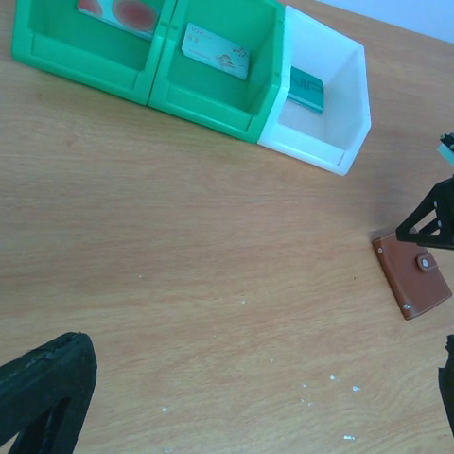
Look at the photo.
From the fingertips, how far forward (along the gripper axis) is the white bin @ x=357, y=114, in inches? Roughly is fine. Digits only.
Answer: 15
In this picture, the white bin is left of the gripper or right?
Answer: right
